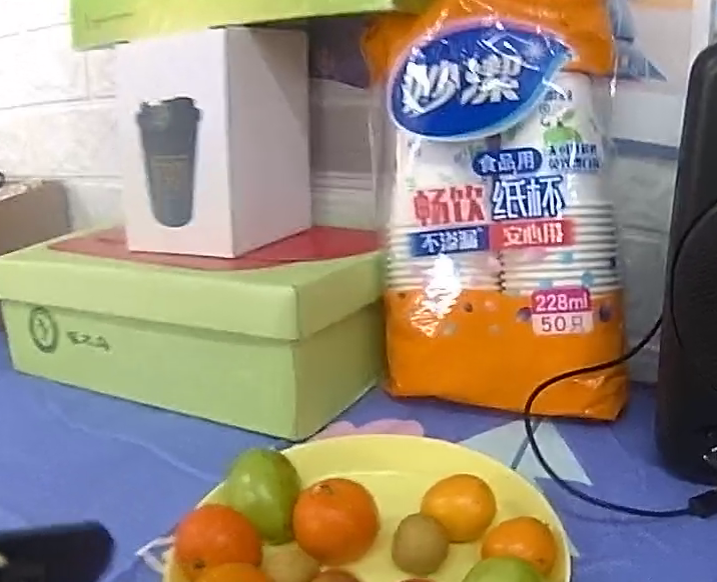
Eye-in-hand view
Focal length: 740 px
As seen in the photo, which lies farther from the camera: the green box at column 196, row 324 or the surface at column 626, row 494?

green box at column 196, row 324

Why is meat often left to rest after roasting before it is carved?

Resting lets the juices settle, so less of them run out when the meat is cut.

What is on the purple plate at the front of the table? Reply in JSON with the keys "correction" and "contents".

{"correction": "The plate is yellow, not purple.", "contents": "orange, green and brownish fruit"}

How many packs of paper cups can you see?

I can see one pack of paper cups.

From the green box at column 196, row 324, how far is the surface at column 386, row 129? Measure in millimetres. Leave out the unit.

164

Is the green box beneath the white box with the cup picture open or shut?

It is shut, with its lid on.

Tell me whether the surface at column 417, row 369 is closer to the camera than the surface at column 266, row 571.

nope

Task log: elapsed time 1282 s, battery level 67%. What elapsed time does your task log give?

The log gives an elapsed time of 1282 s.

